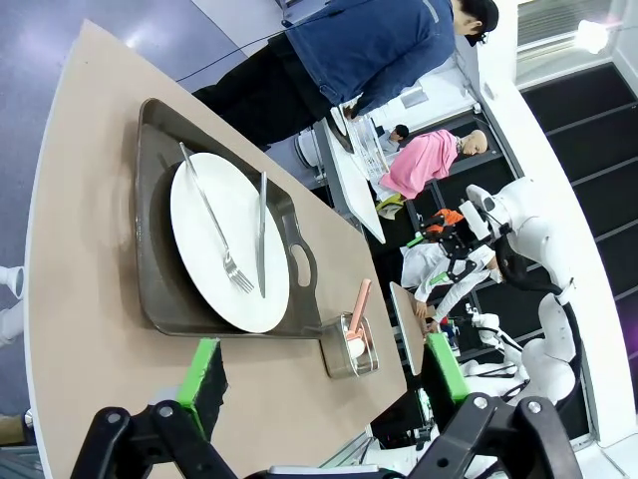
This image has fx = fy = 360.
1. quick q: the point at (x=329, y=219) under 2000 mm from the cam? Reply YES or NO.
YES
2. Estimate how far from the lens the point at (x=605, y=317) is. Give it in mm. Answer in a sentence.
That's 3144 mm.
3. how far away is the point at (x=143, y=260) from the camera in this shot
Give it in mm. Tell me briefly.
Approximately 322 mm.
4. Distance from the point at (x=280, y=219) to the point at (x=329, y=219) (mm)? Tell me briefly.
Close to 351 mm.
